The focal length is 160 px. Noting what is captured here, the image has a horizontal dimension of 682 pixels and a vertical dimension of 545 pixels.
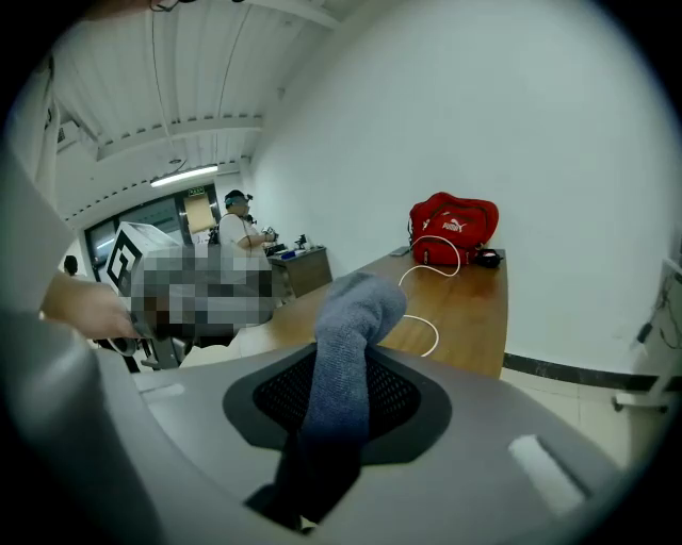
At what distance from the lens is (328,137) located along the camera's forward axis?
1146 mm

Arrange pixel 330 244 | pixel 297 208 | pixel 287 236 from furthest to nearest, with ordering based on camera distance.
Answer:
pixel 287 236 → pixel 297 208 → pixel 330 244

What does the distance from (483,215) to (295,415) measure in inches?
30.44

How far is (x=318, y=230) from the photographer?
1712 mm

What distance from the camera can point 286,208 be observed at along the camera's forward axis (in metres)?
2.135

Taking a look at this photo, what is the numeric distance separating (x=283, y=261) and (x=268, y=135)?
209.6 centimetres

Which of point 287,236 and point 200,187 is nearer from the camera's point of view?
point 287,236

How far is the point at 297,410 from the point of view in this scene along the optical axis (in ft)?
0.250

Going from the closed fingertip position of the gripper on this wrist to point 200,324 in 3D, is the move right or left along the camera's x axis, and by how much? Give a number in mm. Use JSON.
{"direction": "left", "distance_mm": 125}

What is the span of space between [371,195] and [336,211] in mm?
422

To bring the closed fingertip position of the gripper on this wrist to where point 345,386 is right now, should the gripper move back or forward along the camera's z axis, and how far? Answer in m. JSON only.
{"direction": "back", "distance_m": 0.023}

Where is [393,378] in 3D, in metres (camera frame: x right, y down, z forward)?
(0.026, 0.055, 0.068)

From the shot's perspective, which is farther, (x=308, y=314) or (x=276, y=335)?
(x=308, y=314)

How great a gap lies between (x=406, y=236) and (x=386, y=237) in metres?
0.156

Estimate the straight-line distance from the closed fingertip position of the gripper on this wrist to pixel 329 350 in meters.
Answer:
0.020

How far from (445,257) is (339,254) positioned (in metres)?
1.109

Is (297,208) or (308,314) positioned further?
(297,208)

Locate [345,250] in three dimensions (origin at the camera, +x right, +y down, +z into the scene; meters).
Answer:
(0.039, -0.159, 1.475)

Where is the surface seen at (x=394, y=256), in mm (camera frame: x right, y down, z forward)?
(296, -66, 868)

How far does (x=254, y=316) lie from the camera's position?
5.65 inches

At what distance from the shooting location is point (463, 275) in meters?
0.470

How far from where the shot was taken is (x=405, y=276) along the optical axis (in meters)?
0.581

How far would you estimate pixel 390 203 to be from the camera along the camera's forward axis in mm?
973

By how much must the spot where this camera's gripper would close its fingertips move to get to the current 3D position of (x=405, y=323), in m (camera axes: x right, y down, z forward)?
(0.150, 0.071, 0.231)

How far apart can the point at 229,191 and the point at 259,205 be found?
3.420ft

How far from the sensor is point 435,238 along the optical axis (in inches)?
22.91

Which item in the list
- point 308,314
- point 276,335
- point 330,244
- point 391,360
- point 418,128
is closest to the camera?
point 391,360
